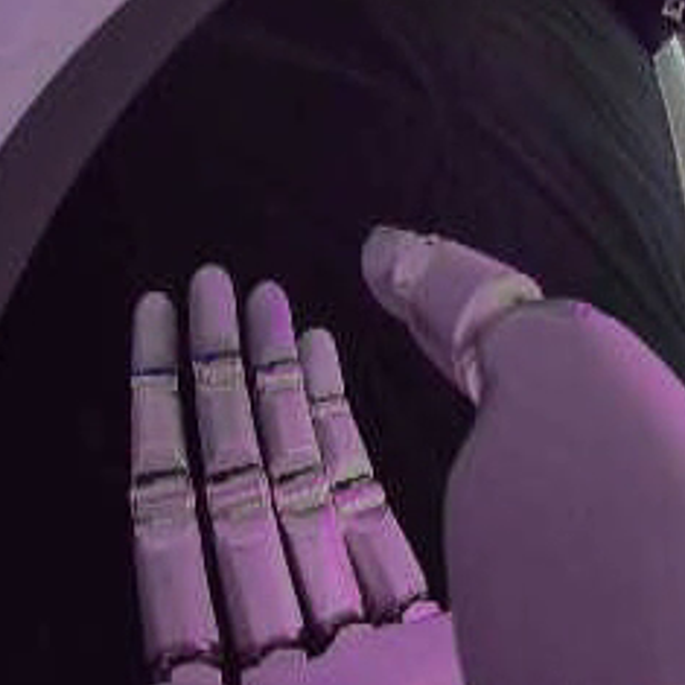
Depth-wise, of the point at [636, 255] and the point at [666, 27], the nearer is the point at [636, 255].
When the point at [645, 167] and the point at [683, 327] are compared by distance to the camera, the closer is the point at [683, 327].
The real-world distance between the point at [645, 167] and the point at [666, 27] is approximately 156 cm.
